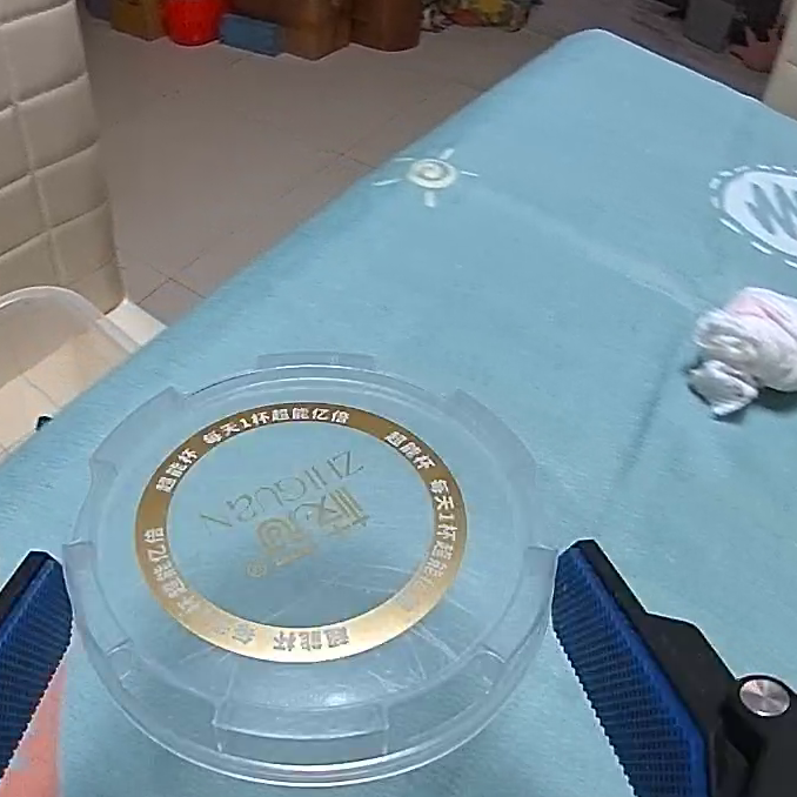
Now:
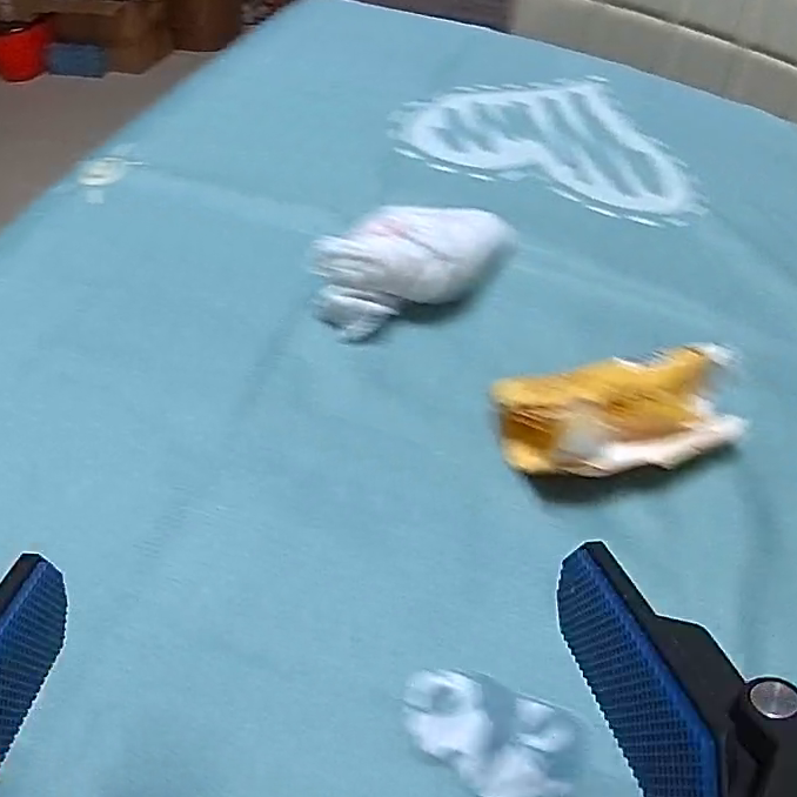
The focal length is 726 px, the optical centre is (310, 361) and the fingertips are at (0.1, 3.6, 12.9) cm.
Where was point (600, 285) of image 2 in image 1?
out of view
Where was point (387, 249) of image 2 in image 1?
[765, 333]
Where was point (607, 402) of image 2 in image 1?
out of view
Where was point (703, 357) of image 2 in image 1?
out of view
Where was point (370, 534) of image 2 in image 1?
[746, 617]
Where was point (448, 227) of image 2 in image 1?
out of view
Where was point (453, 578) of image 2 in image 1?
out of view
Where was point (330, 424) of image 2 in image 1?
[706, 500]
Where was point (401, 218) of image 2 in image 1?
[771, 302]
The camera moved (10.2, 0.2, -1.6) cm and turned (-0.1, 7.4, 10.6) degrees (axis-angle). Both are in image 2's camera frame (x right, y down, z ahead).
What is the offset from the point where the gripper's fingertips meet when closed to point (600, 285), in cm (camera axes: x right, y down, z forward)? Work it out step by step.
Match in image 1: out of view, so can't triangulate
Depth ≈ 28.9 cm
Right of the camera ≈ 12.3 cm
Down from the camera ≈ -3.2 cm
From the fingertips = (right, down, depth) - fingertips = (12.3, -3.2, 28.9) - (0.1, 3.6, 12.9) = (12.2, -6.8, 16.0) cm
If I closed now, would that point be between the fingertips? no
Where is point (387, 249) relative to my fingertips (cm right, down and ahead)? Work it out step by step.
Match in image 1: (765, 333)
Lens distortion: too large to triangulate
Depth ≈ 26.1 cm
Right of the camera = (x - centre x) × depth / focal length = (387 - 310) × 26.1 / 726 = 2.8 cm
Down from the camera = (y - centre y) × depth / focal length = (249 - 361) × 26.1 / 726 = -4.0 cm
From the fingertips = (right, down, depth) - fingertips = (2.8, -4.0, 26.1) - (0.1, 3.6, 12.9) = (2.7, -7.6, 13.2) cm
If I closed now, would that point be between the fingertips? no
